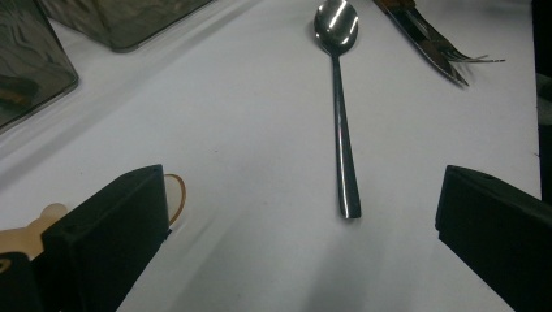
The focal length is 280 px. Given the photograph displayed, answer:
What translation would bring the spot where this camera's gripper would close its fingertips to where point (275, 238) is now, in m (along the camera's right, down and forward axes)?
(-0.010, 0.030, 0.014)

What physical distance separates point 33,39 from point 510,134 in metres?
0.281

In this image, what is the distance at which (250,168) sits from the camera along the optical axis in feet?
0.487

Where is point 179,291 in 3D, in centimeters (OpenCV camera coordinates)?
(-3.8, 5.4, 11.1)

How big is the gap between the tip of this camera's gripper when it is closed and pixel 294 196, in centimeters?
3.0

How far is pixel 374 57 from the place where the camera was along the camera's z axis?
21.9cm

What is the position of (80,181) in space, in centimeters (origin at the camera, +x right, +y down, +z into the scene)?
(-9.4, 1.2, 13.4)

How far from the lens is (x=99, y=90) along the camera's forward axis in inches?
6.70

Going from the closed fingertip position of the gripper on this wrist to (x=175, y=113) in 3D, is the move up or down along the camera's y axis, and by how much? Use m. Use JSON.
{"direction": "up", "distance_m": 0.032}

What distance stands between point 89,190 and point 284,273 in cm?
9.8

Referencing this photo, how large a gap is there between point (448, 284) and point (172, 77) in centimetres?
18.9

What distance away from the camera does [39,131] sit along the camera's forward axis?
148 millimetres

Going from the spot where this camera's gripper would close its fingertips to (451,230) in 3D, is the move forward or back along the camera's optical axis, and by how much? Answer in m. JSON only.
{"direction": "back", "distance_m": 0.038}

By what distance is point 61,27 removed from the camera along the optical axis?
20.1cm

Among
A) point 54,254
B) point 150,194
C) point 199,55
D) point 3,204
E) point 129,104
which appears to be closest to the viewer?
point 54,254

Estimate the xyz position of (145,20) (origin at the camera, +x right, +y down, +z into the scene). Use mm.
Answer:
(-89, -92, 190)

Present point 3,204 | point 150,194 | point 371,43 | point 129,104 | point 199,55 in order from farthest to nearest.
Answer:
point 371,43, point 199,55, point 129,104, point 3,204, point 150,194

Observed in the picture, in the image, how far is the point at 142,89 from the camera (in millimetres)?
174

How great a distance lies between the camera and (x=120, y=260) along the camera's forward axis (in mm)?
65

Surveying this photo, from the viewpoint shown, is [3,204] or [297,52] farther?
[297,52]

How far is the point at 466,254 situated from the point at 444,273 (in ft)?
0.225

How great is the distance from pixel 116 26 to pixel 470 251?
214mm

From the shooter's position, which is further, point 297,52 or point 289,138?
point 297,52

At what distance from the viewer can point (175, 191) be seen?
0.445 ft

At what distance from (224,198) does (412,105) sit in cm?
14.0

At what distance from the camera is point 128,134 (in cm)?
15.3

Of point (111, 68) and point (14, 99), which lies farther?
point (111, 68)
